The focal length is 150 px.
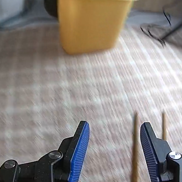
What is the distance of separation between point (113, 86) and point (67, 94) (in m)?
0.08

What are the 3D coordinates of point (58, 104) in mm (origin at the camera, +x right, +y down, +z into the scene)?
(-51, 22, 241)

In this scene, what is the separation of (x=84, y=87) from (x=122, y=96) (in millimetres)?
67

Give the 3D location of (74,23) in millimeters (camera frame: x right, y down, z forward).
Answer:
(-29, -112, 239)

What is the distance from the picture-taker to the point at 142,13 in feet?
1.61

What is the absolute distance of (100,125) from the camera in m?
0.23

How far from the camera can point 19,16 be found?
0.38m

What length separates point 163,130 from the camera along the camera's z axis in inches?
9.11

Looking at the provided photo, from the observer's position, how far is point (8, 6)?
320 millimetres

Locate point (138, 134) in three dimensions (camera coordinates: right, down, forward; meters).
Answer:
(0.073, 0.069, 0.225)

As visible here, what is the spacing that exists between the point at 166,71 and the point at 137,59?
7.0cm

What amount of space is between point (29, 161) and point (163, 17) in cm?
61.7

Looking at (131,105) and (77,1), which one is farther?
(131,105)

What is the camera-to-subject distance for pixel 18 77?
0.26 metres

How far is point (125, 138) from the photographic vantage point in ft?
0.72

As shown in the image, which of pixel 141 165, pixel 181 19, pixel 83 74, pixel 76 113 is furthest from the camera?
pixel 181 19

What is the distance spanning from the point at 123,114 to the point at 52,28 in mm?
270

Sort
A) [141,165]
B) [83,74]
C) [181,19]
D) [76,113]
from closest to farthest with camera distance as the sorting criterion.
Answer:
[141,165], [76,113], [83,74], [181,19]

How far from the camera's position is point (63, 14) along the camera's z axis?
23.5 centimetres

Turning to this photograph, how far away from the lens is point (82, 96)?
0.26 metres

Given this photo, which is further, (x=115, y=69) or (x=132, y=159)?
(x=115, y=69)

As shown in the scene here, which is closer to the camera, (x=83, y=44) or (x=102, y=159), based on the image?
(x=102, y=159)

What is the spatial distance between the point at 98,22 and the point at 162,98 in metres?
0.18
